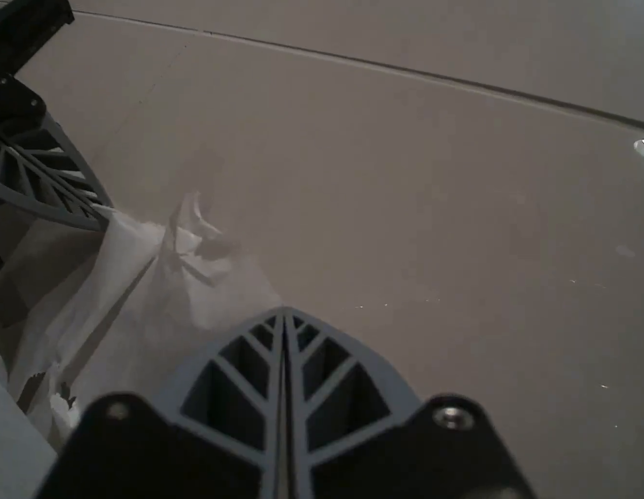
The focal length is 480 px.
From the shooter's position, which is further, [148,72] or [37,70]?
[37,70]

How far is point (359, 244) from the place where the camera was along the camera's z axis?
0.165 meters

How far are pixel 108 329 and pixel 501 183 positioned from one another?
0.167m

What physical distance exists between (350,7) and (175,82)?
110mm

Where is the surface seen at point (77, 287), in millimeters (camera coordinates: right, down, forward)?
(-113, 19, 211)

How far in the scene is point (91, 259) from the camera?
21.4 cm

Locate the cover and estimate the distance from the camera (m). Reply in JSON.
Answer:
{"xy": [142, 284], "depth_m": 0.198}

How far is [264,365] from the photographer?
9.6 cm

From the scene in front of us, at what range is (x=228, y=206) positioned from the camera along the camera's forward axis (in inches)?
7.83

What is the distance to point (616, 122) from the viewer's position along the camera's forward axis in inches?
5.56

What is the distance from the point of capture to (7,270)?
0.800ft

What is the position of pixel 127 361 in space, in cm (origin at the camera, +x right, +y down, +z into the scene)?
(-7.7, 4.6, 18.5)

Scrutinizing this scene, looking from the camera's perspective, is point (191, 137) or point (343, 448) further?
point (191, 137)

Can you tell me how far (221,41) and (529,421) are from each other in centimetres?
23.9

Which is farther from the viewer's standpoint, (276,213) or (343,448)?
(276,213)

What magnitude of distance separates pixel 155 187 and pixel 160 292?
62mm

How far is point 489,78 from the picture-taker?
0.168 m

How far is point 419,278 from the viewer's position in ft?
0.493
